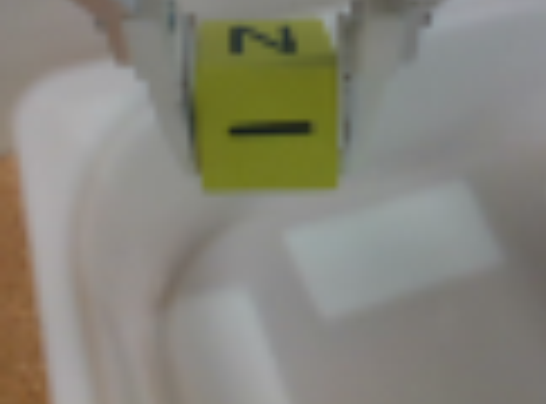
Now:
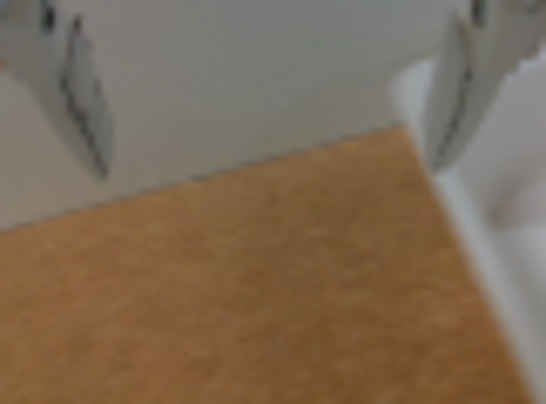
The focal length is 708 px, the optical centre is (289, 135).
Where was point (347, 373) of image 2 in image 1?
out of view
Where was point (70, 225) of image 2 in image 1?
out of view
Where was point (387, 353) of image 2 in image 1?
out of view
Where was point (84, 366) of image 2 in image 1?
out of view
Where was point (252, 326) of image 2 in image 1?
out of view
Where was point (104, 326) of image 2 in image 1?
out of view
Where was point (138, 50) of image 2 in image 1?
out of view
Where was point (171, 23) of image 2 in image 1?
out of view
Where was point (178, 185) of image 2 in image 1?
out of view
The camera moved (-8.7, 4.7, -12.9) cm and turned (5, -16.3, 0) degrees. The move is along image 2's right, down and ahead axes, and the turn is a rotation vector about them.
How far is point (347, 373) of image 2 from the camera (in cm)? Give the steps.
Match in image 1: out of view, so can't triangulate
Depth by eye ≈ 40.2 cm
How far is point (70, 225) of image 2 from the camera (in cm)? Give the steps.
Match in image 1: out of view, so can't triangulate
Depth by eye ≈ 51.4 cm
